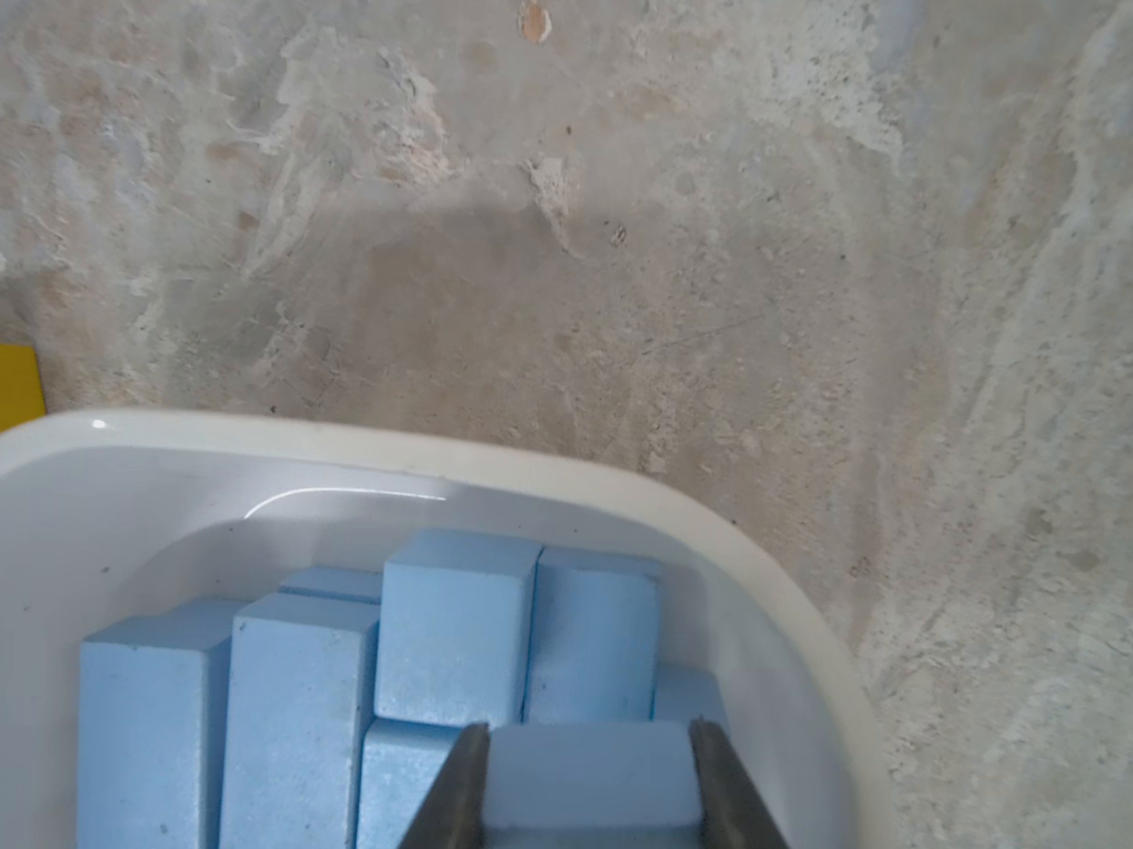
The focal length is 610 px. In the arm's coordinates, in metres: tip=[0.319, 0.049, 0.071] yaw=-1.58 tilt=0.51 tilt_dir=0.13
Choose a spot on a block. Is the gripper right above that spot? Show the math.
Block: pixel (459, 582)
Where the gripper would land: (591, 751)
Error right in the picture: about -0.030 m
Error up in the picture: about 0.017 m
Picture right, in the arm's axes = (cos(yaw), sin(yaw)) = (cos(-1.58), sin(-1.58)) = (-0.009, -1.000)
Picture up, in the arm's axes = (-sin(yaw), cos(yaw)) = (1.000, -0.009)
Move = error right * picture right + error up * picture up = -0.030 * (-0.009, -1.000) + 0.017 * (1.000, -0.009) = (0.017, 0.030) m
Goal = tip + move = (0.319, 0.049) + (0.017, 0.030) = (0.336, 0.079) m
Length of the move = sqrt(0.017^2 + 0.030^2) = 0.034 m
Lined up (within 0.02 m)? 0.034 >= 0.02, so no
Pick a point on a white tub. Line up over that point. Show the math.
White tub: pixel (107, 514)
Where the gripper would land: (591, 751)
Error right in the picture: about -0.103 m
Error up in the picture: about 0.029 m
Picture right, in the arm's axes = (cos(yaw), sin(yaw)) = (cos(-1.58), sin(-1.58)) = (-0.009, -1.000)
Picture up, in the arm's axes = (-sin(yaw), cos(yaw)) = (1.000, -0.009)
Move = error right * picture right + error up * picture up = -0.103 * (-0.009, -1.000) + 0.029 * (1.000, -0.009) = (0.030, 0.103) m
Goal = tip + move = (0.319, 0.049) + (0.030, 0.103) = (0.349, 0.152) m
Length of the move = sqrt(0.030^2 + 0.103^2) = 0.107 m
Lined up to begin with (within 0.02 m)? 0.107 >= 0.02, so no
